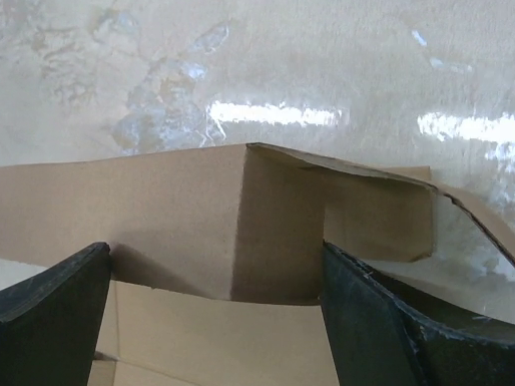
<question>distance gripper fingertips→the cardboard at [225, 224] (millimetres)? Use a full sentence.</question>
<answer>The Euclidean distance from the gripper fingertips to the cardboard at [225, 224] is 33 millimetres.</answer>
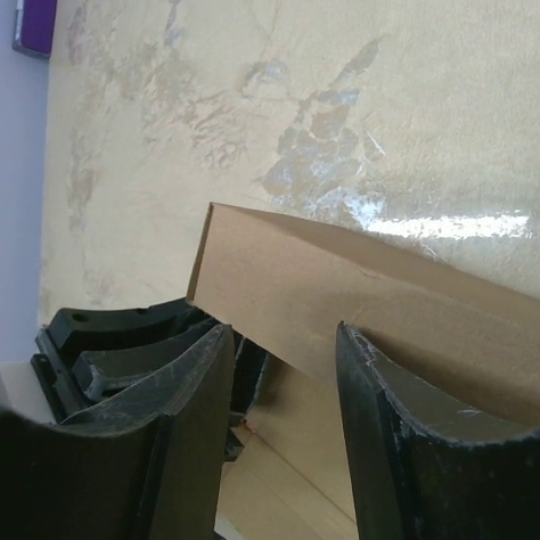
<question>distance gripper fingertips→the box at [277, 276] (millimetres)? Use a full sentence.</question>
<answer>The Euclidean distance from the gripper fingertips to the box at [277, 276] is 28 millimetres.</answer>
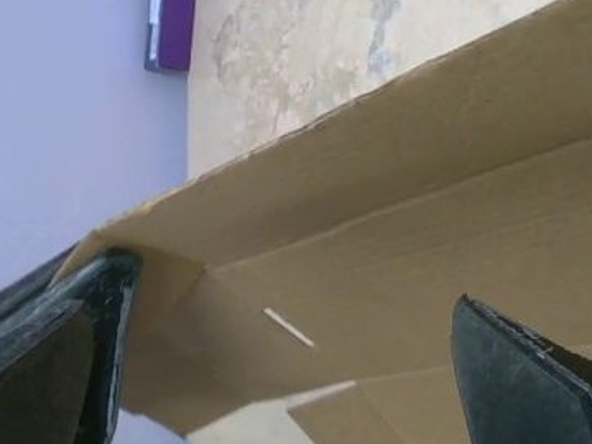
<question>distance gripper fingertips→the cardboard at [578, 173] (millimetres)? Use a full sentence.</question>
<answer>The Euclidean distance from the gripper fingertips to the cardboard at [578, 173] is 82 millimetres.</answer>
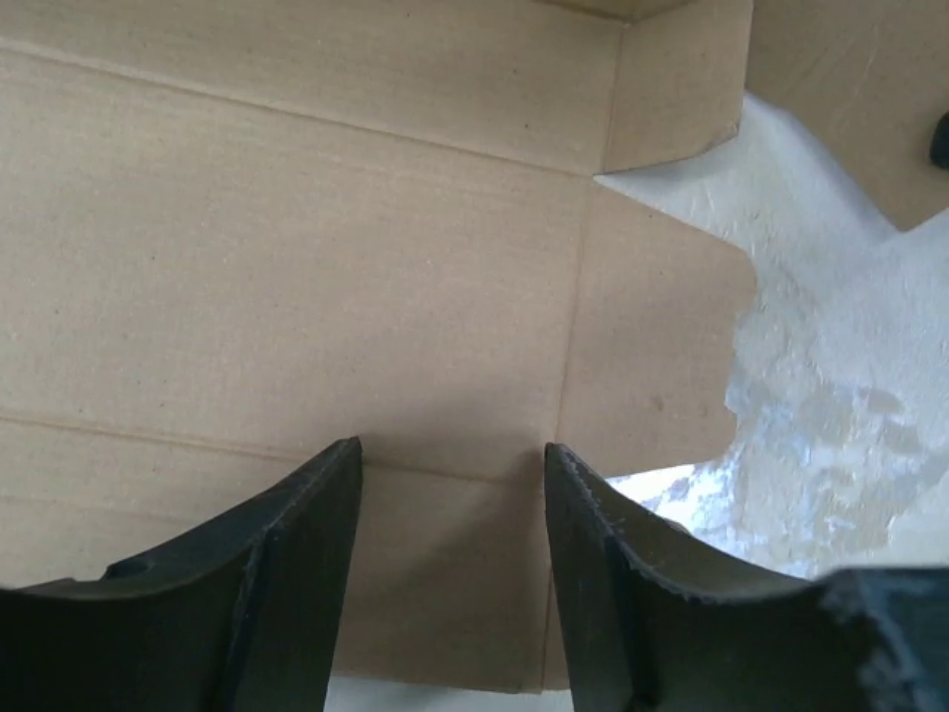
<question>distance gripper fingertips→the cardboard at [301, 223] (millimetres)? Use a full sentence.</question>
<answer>The Euclidean distance from the gripper fingertips to the cardboard at [301, 223] is 74 millimetres.</answer>
